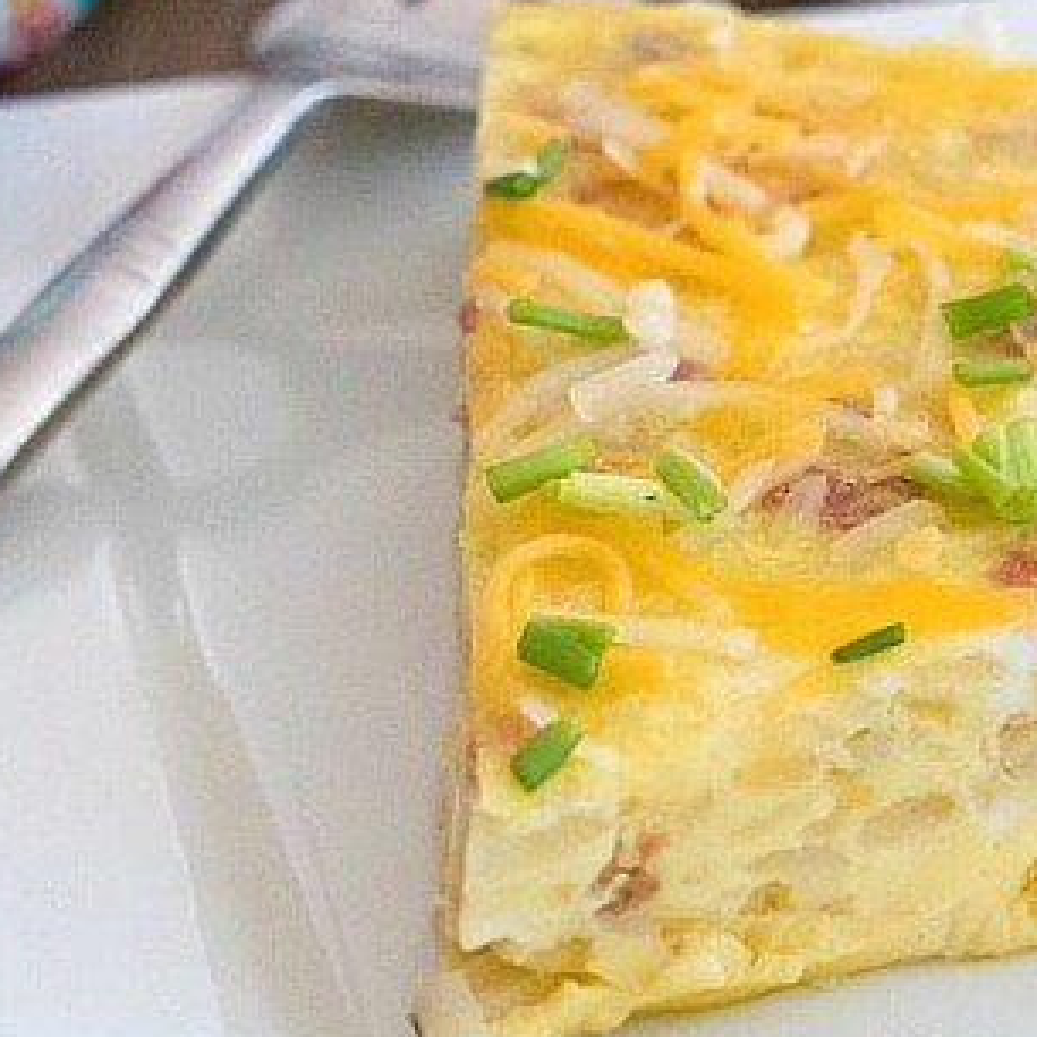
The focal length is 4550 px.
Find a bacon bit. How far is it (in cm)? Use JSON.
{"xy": [841, 498], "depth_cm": 39.2}
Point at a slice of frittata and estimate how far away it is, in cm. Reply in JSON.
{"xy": [1001, 515], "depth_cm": 39.0}
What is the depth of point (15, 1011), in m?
0.370
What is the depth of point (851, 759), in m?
0.382
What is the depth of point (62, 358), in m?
0.427
